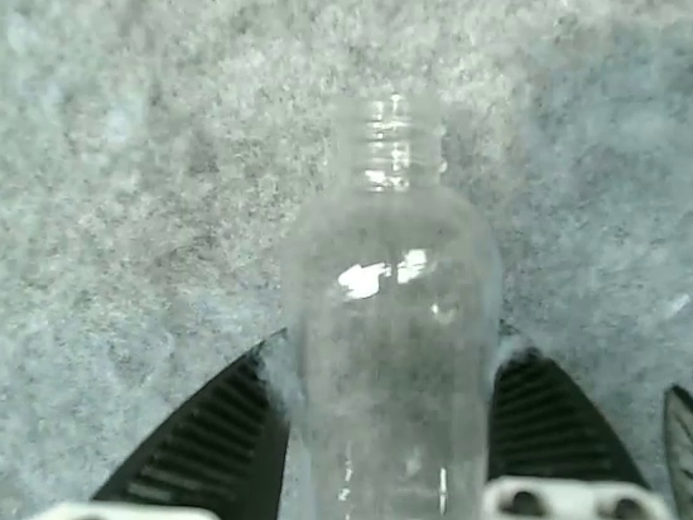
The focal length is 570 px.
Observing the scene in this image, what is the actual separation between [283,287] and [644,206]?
0.091 metres

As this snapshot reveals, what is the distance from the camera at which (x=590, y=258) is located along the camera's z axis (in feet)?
0.467

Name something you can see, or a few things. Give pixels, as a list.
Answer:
- clear bottle (389,322)

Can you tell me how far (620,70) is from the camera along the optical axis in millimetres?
123

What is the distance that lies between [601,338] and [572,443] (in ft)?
0.236

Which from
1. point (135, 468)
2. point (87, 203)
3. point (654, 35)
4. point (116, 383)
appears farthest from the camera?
point (116, 383)

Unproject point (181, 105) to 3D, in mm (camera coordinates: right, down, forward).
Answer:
(-38, -35, 130)

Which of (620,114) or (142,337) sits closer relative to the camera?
(620,114)

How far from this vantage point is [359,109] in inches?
5.02

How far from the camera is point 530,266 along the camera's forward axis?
0.144 m

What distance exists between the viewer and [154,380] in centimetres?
16.4

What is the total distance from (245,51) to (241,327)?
71mm

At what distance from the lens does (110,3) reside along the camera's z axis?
0.122 metres

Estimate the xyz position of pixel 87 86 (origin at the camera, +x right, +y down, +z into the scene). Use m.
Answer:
(-0.058, -0.039, 0.130)

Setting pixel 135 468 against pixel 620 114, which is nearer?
pixel 135 468

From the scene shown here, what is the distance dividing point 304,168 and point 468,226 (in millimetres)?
41

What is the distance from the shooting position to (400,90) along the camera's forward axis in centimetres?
12.7

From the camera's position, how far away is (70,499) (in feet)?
0.611
